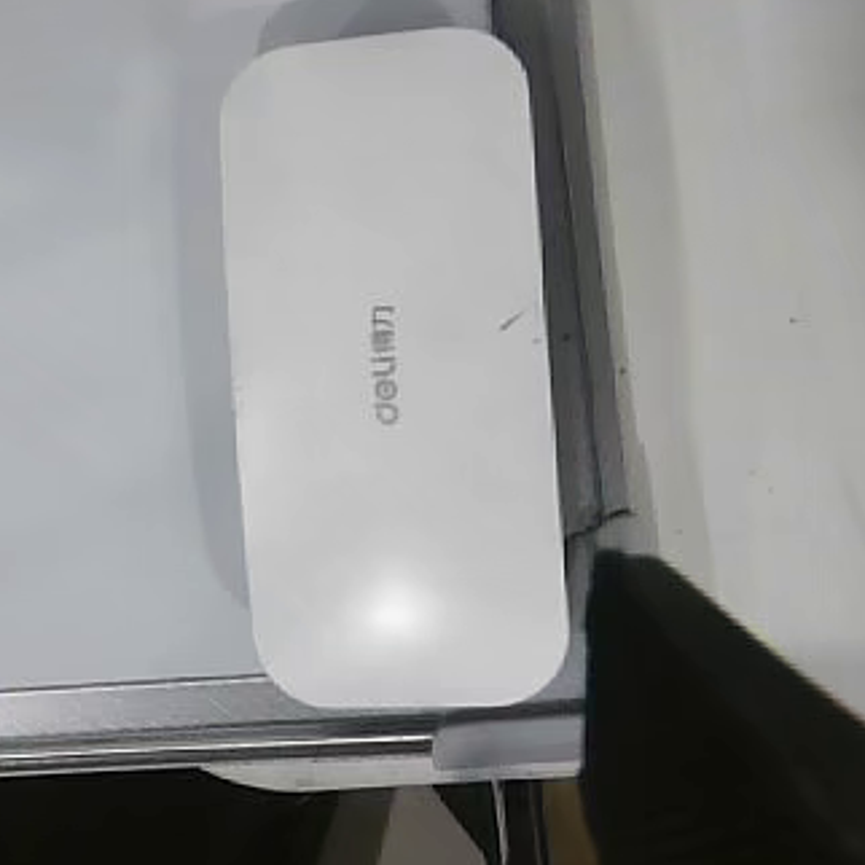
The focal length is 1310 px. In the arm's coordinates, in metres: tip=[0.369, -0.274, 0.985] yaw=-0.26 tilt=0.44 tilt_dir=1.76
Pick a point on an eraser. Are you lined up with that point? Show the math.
Eraser: at (382, 406)
Spot straight below the gripper: (395, 472)
Error right in the picture ≈ -0.002 m
Error up in the picture ≈ 0.013 m
Picture right, in the arm's axes = (cos(yaw), sin(yaw)) = (cos(-0.26), sin(-0.26)) = (0.966, -0.257)
Picture up, in the arm's axes = (-sin(yaw), cos(yaw)) = (0.257, 0.966)
Move = error right × picture right + error up × picture up = -0.002 × (0.966, -0.257) + 0.013 × (0.257, 0.966) = (0.001, 0.013) m
Goal = tip + move = (0.369, -0.274) + (0.001, 0.013) = (0.370, -0.261) m
Distance to move = √(0.001² + 0.013²) = 0.013 m
Lined up (within 0.02 m)? 0.013 < 0.02, so yes
